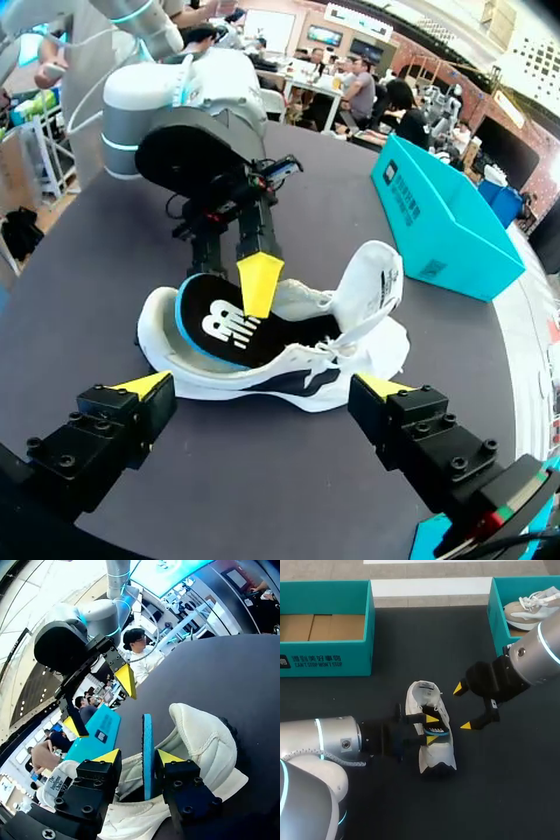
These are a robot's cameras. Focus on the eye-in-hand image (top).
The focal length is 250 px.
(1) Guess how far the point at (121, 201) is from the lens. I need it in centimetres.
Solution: 35.5
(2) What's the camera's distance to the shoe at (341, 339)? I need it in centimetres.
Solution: 16.6
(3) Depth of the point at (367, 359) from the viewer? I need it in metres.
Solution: 0.203
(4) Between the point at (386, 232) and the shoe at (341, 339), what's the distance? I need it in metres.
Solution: 0.372
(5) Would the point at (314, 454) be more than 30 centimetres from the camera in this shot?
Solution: No
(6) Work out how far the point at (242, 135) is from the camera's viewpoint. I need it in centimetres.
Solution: 17.9
